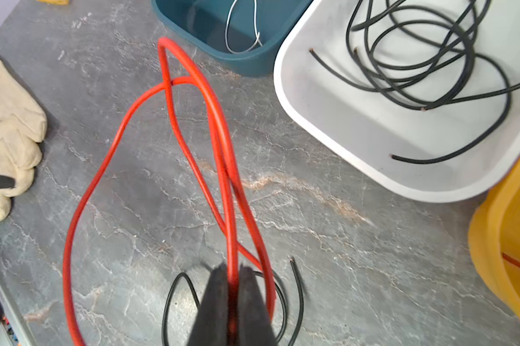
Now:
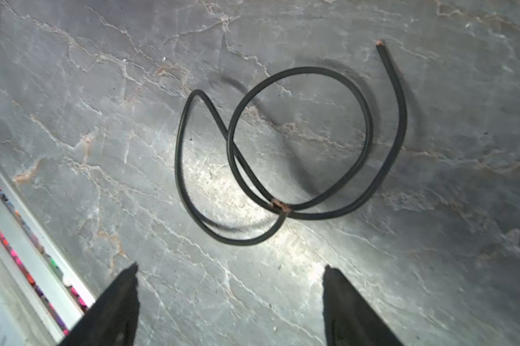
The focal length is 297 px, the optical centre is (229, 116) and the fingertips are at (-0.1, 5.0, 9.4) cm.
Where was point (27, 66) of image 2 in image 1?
[57, 224]
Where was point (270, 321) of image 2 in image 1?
out of view
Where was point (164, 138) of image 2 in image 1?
[157, 299]
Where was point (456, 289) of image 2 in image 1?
out of view
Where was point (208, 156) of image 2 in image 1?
[186, 319]
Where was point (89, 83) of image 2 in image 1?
[105, 248]
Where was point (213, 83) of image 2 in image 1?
[195, 265]
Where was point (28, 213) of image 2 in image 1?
out of view
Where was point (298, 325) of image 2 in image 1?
out of view
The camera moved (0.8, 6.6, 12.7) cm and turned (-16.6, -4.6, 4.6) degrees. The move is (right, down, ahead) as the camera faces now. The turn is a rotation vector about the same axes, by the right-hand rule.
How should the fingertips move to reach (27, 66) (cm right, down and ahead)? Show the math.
Match in image 1: (57, 224)
Lens distortion: small, but non-square pixels can throw off triangulation
Depth by eye ≈ 25.4 cm
Right of the camera ≈ -17.3 cm
Down from the camera ≈ -4.0 cm
From the fingertips = (right, down, depth) - fingertips = (-17.3, -4.0, 25.4) - (-0.1, 5.0, 9.4) = (-17.2, -9.0, 16.0) cm
Between the fingers? no
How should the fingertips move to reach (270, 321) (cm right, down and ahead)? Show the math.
Match in image 1: out of view, so can't triangulate
Depth by eye ≈ 16.6 cm
Right of the camera ≈ 2.3 cm
Down from the camera ≈ 10.8 cm
From the fingertips = (right, down, depth) - fingertips = (2.3, 10.8, 16.6) - (-0.1, 5.0, 9.4) = (2.4, 5.8, 7.2) cm
Between the fingers? no
